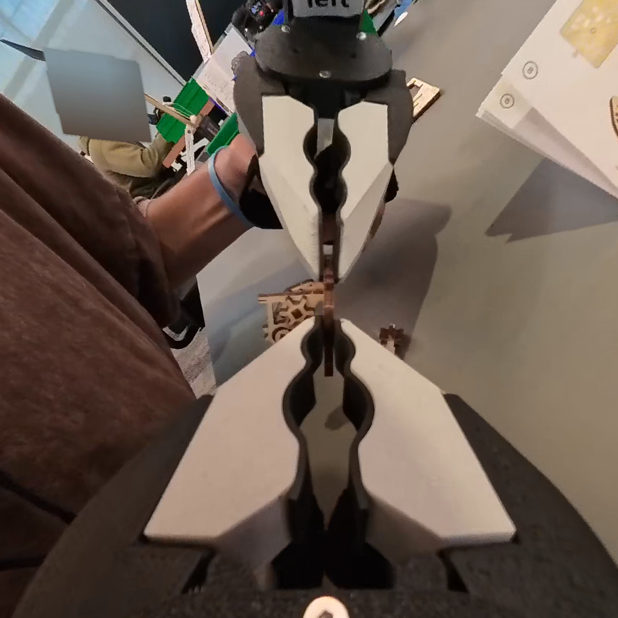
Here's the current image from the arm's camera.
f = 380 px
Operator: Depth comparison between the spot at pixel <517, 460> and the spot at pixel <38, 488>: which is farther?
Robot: the spot at pixel <38, 488>
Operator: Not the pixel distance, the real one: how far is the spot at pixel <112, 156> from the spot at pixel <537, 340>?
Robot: 224.1 centimetres
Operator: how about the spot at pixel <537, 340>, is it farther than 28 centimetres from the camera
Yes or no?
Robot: no
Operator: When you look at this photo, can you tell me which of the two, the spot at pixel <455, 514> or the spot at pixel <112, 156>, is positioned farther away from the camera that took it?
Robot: the spot at pixel <112, 156>
